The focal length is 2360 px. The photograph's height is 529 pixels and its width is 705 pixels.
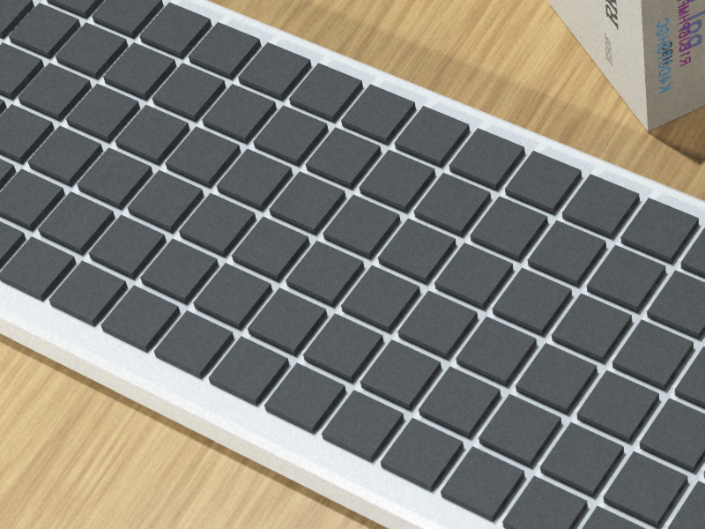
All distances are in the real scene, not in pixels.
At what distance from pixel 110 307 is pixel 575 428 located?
0.141 metres

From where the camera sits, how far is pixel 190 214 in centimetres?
69.0

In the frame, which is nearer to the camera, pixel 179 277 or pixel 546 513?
pixel 546 513

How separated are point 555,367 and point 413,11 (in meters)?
0.158

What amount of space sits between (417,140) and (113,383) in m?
0.114

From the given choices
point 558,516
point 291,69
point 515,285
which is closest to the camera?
point 558,516

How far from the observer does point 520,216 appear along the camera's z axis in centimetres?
67.0

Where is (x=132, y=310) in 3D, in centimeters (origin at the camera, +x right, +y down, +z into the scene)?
(-6.2, 1.3, 66.8)

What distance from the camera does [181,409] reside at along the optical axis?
65.2cm

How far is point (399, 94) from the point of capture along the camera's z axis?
27.87 inches

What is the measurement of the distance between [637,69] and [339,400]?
0.444ft

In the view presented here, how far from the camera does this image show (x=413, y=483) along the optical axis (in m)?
0.624

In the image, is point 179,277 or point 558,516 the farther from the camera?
point 179,277

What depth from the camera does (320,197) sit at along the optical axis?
68.4 cm

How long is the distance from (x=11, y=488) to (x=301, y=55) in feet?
0.534

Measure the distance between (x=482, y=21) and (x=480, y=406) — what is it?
0.518 feet

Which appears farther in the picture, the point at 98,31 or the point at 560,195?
the point at 98,31

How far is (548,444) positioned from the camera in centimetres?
62.6

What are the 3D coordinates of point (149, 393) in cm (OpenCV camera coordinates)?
(-5.7, 3.6, 65.7)

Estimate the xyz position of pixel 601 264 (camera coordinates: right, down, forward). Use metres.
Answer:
(0.069, 0.000, 0.656)

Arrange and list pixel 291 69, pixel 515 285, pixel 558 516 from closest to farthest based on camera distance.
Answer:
pixel 558 516, pixel 515 285, pixel 291 69

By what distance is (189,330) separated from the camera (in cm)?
66.1

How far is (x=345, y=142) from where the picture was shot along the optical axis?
69.5 cm
